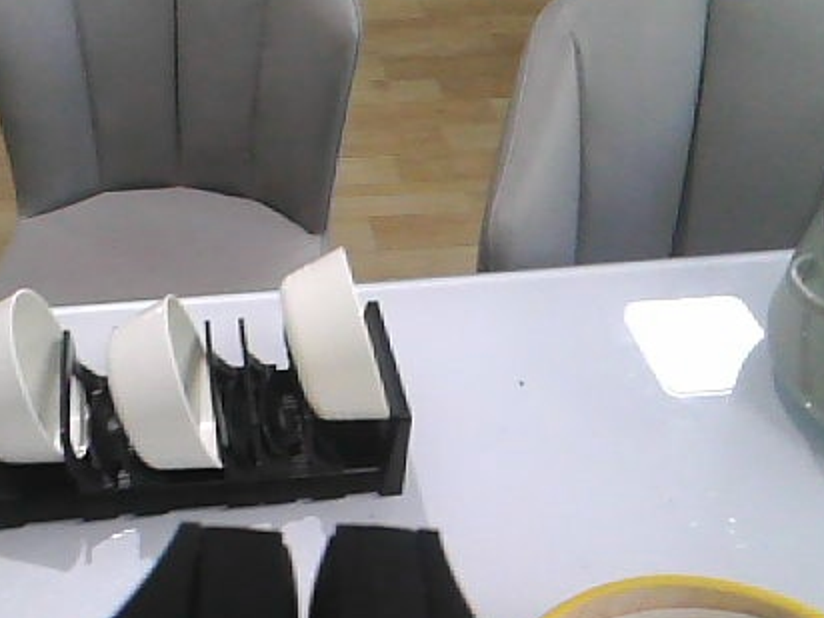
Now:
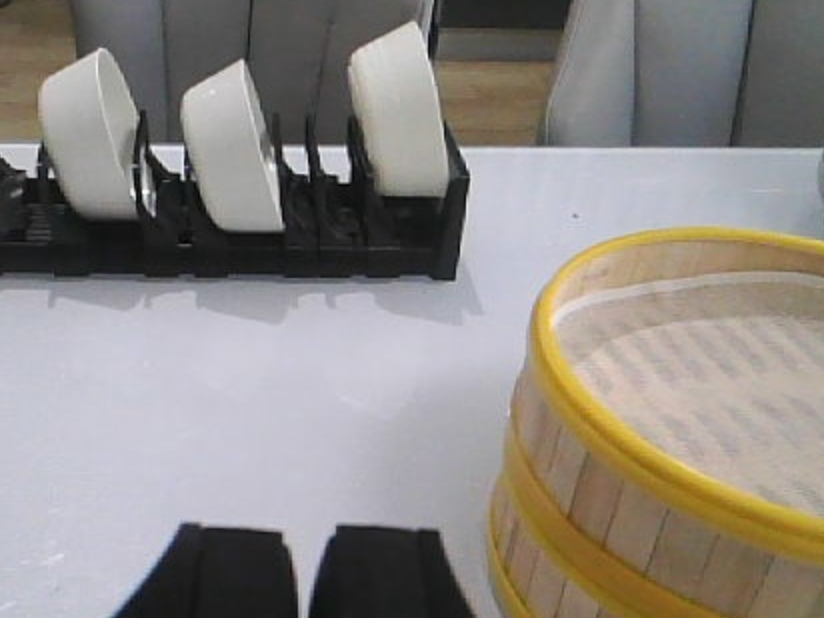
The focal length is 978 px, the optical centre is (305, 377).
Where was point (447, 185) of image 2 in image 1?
[388, 412]
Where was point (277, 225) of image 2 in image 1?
[213, 462]
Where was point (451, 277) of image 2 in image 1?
[398, 491]
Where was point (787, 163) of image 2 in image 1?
[737, 270]
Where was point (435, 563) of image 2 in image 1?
on the gripper
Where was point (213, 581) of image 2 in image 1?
on the gripper
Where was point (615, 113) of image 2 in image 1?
[559, 204]
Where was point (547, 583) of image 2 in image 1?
out of view
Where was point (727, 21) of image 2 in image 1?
[672, 91]
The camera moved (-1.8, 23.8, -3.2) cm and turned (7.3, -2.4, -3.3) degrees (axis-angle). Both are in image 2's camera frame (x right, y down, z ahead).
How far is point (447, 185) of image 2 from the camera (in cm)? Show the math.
In image 1: (388, 412)
Lens distortion: small
With the camera's turn undone = (388, 412) rotated by (-7.3, 2.4, 3.3) degrees = (425, 544)
Shift in y = 544 - 185 = 359 px
Pixels from centre = 544 - 377 = 167 px
Depth = (focal length * move down - pixels from centre * move ahead) / shift = (978 * 23.8 - 167 * (-3.2)) / 359 = (23276.4 - (-534.4)) / 359 = 23810.8 / 359 = 66.3 cm
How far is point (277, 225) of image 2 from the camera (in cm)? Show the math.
In image 1: (213, 462)
Lens distortion: small
With the camera's turn undone = (213, 462) rotated by (-7.3, 2.4, 3.3) degrees = (244, 585)
Shift in y = 585 - 225 = 360 px
Pixels from centre = 585 - 377 = 208 px
Depth = (focal length * move down - pixels from centre * move ahead) / shift = (978 * 23.8 - 208 * (-3.2)) / 360 = (23276.4 - (-665.6)) / 360 = 23942 / 360 = 66.5 cm
